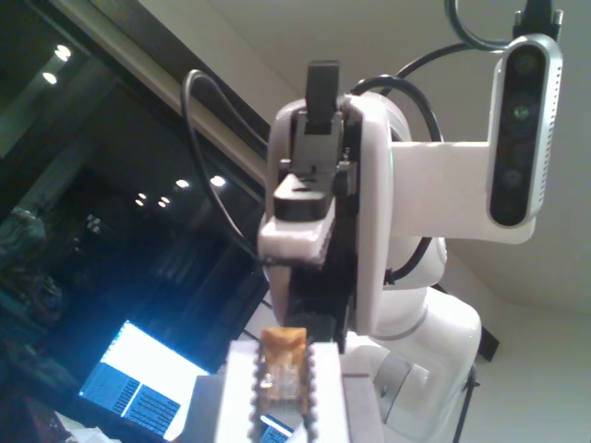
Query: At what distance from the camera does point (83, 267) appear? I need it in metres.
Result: 2.669
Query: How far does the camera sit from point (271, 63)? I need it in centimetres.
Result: 227.6
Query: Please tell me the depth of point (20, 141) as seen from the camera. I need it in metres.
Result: 2.492
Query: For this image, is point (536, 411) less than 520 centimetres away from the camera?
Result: Yes.
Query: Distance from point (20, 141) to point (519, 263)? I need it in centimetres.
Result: 243.8
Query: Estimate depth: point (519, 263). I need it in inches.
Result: 113.4
